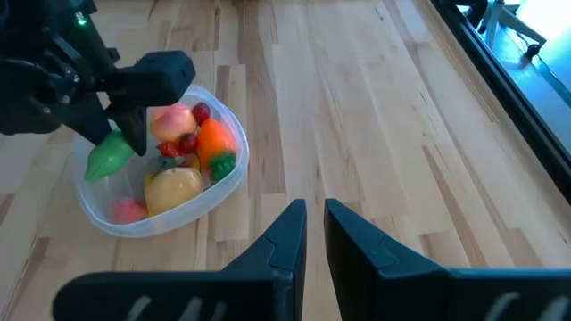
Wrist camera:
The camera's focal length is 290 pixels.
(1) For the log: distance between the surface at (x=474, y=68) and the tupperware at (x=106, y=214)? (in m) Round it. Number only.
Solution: 0.55
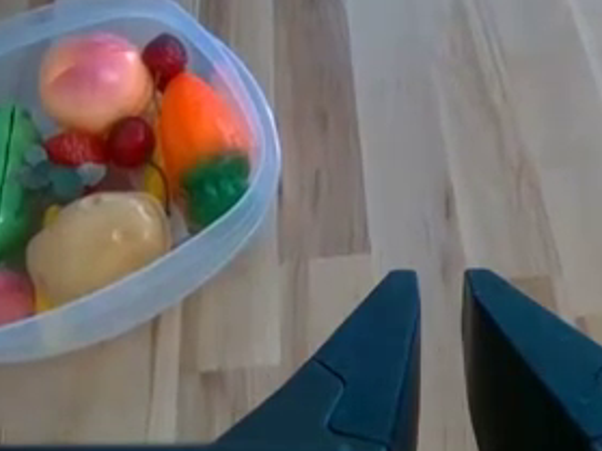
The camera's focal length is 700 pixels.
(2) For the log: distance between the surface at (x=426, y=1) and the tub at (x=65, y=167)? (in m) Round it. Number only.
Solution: 0.23
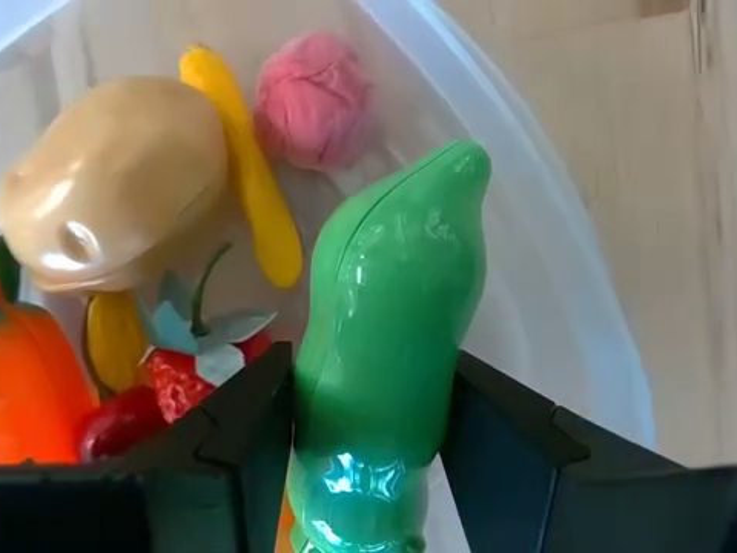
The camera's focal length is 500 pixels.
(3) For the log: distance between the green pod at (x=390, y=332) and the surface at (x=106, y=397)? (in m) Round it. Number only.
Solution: 0.09
